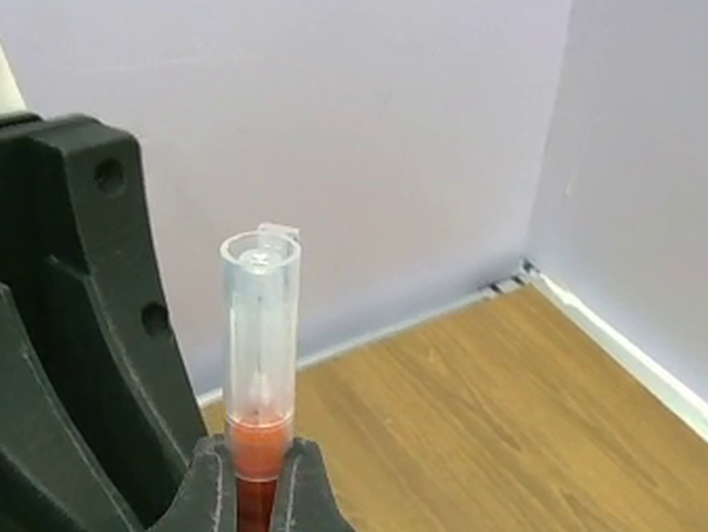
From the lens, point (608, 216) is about 81.5 cm away.
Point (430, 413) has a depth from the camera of 74.4 cm.
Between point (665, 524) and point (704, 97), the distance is 34.1 cm.
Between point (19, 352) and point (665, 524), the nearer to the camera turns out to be point (19, 352).
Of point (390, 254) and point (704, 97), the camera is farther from point (390, 254).
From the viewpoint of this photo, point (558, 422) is 74.1 cm away.
